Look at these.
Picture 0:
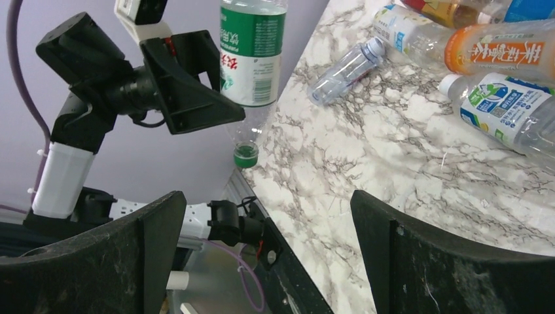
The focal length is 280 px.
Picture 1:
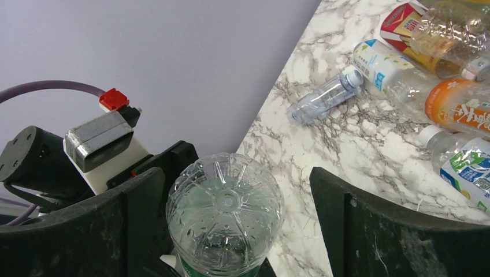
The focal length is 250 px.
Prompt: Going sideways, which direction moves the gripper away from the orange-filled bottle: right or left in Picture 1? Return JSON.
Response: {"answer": "left"}

